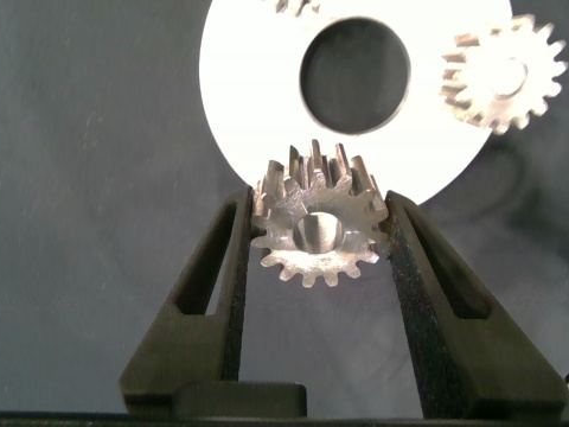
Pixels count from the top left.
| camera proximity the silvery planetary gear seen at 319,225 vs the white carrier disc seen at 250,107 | silvery planetary gear |
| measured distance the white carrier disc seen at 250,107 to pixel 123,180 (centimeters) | 7.6 |
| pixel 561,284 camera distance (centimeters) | 22.2 |
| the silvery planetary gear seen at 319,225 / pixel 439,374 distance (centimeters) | 5.5 |
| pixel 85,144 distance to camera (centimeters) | 18.9 |
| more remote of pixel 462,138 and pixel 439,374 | pixel 462,138 |
